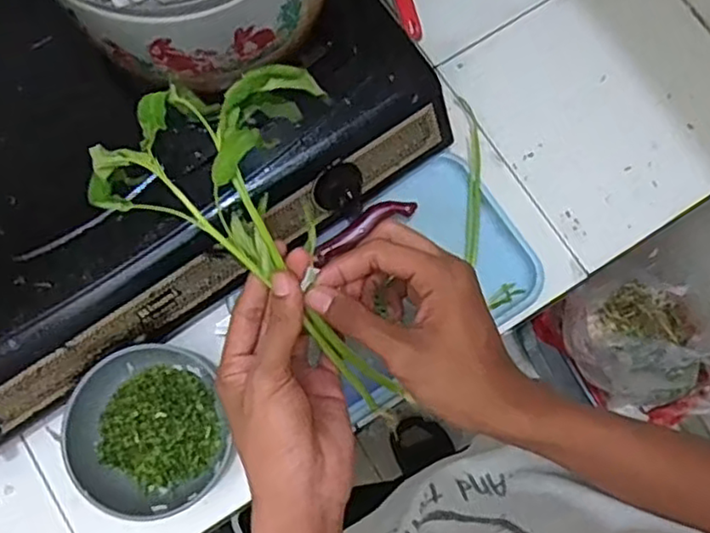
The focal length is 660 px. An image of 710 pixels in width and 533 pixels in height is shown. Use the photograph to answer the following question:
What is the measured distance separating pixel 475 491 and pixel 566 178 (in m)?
0.431

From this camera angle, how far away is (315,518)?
35.7 cm

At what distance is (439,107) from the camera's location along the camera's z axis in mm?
673

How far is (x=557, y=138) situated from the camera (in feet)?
2.467

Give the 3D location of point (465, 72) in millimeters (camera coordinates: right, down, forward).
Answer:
(129, -225, 768)

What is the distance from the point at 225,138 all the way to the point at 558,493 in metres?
0.293

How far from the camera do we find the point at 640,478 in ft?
1.186

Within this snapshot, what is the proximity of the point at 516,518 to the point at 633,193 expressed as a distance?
1.526 feet

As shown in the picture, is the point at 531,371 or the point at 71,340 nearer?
the point at 71,340

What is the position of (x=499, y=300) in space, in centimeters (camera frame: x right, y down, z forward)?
(15.6, 3.7, 70.5)

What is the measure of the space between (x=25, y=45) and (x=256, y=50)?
289mm

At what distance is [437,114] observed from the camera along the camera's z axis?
679mm

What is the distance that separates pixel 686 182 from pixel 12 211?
2.294 feet

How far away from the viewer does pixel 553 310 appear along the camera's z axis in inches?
44.38

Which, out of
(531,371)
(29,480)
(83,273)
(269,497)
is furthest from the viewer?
(531,371)

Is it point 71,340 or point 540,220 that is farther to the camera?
point 540,220

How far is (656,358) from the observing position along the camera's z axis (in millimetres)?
1018

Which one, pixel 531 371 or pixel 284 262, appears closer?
pixel 284 262

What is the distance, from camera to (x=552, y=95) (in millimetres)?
764

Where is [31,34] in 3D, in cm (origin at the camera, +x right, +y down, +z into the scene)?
(-32.6, -23.4, 67.6)

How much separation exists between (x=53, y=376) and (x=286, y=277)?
364mm

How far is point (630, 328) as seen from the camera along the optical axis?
3.656 ft

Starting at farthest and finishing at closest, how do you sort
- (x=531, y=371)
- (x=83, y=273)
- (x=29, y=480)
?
(x=531, y=371) → (x=29, y=480) → (x=83, y=273)
